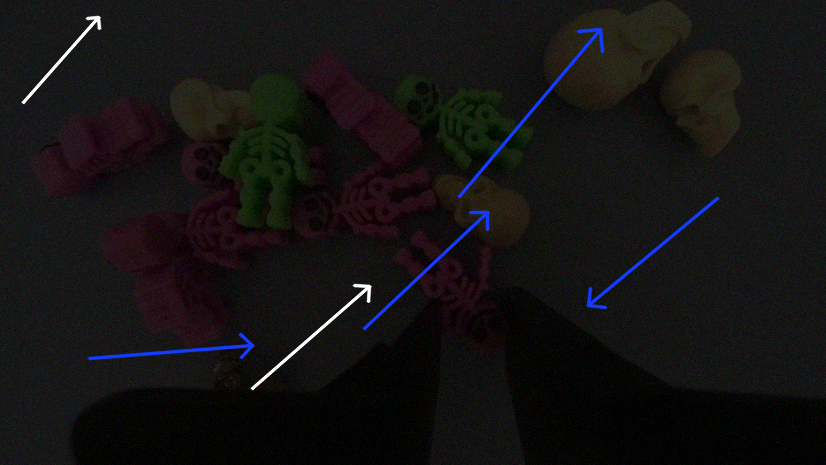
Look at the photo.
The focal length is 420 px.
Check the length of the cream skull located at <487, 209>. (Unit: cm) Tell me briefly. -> About 2.5 cm.
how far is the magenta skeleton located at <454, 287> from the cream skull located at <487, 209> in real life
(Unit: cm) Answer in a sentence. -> My estimate is 2.0 cm.
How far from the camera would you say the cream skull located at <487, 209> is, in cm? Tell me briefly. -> About 9.6 cm from the camera.
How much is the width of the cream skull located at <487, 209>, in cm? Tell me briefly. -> The cream skull located at <487, 209>: about 1.3 cm.
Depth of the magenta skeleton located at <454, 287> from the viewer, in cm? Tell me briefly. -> Somewhere near 10.0 cm.
